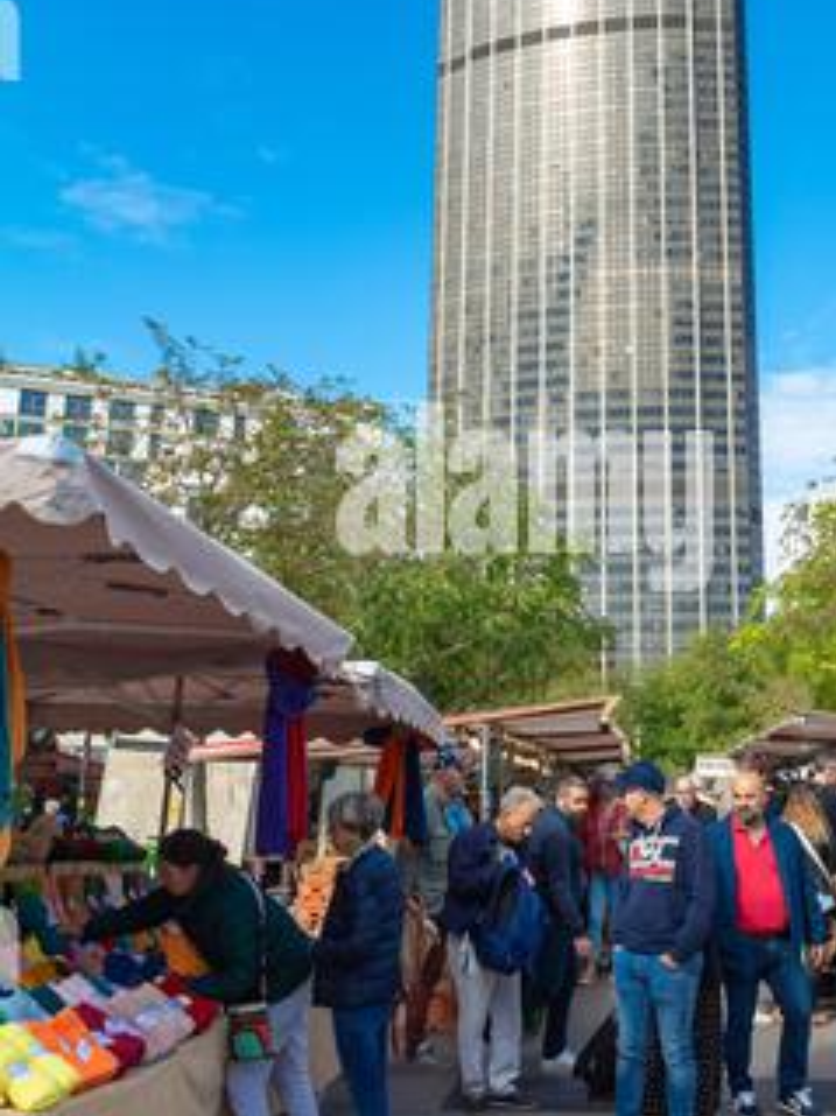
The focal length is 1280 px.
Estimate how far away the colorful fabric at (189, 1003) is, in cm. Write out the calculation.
Opposite edges: (172, 973), (210, 1027)
True size ≈ 27.5 cm
Size in pixels = √((210 − 172)² + (1027 − 973)²) = 66 px
Depth = focal length × true size / size in pixels = 1280 × 27.5 / 66 = 533.3 cm
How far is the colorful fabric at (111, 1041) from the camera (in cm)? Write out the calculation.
Opposite edges: (87, 1003), (131, 1070)
True size ≈ 28.7 cm
Size in pixels = √((131 − 87)² + (1070 − 1003)²) = 80 px
Depth = focal length × true size / size in pixels = 1280 × 28.7 / 80 = 459.2 cm
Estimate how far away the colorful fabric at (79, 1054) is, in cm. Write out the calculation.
Opposite edges: (50, 1018), (106, 1082)
True size ≈ 28.5 cm
Size in pixels = √((106 − 50)² + (1082 − 1018)²) = 85 px
Depth = focal length × true size / size in pixels = 1280 × 28.5 / 85 = 429.2 cm
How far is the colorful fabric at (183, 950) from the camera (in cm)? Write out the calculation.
Opposite edges: (165, 924), (193, 980)
True size ≈ 27.9 cm
Size in pixels = √((193 − 165)² + (980 − 924)²) = 63 px
Depth = focal length × true size / size in pixels = 1280 × 27.9 / 63 = 566.9 cm
